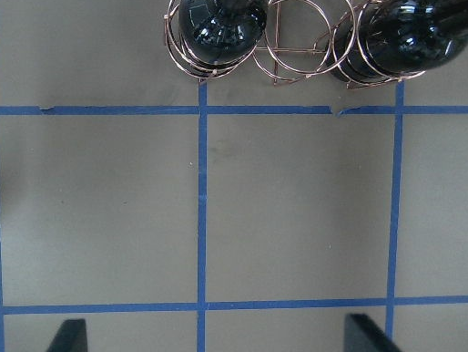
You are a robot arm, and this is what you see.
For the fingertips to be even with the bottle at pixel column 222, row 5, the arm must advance 144 mm.
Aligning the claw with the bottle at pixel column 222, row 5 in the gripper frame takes 16 mm right and 159 mm up.
